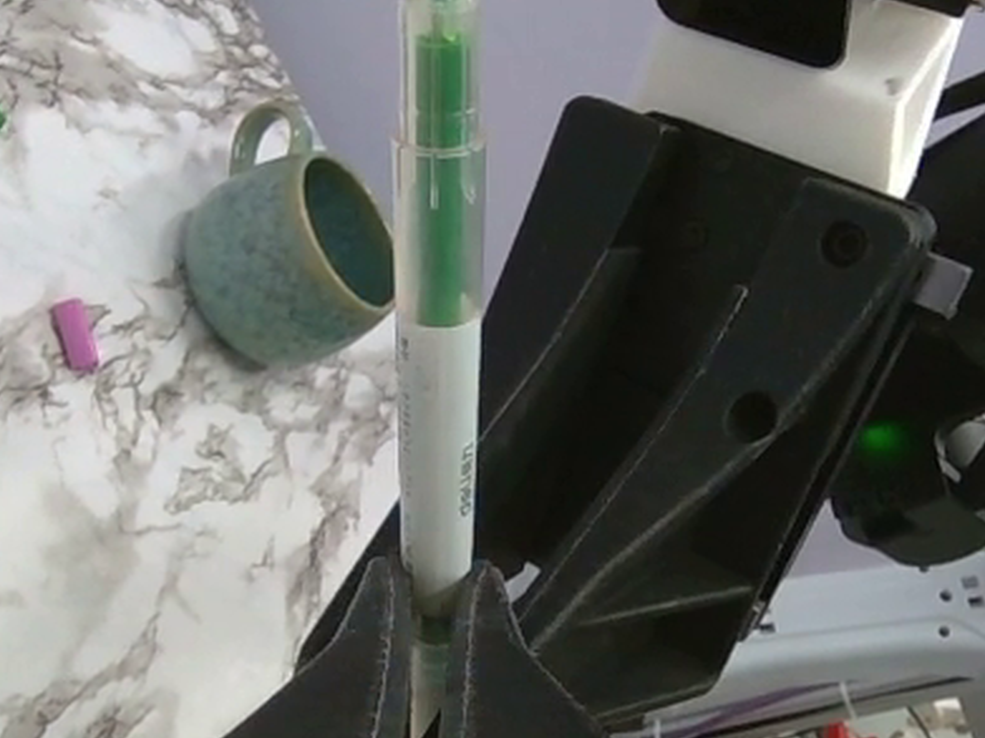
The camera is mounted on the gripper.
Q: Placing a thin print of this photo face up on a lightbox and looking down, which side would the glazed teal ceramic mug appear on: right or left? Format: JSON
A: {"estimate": "left"}
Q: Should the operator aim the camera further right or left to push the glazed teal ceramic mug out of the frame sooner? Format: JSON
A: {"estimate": "right"}
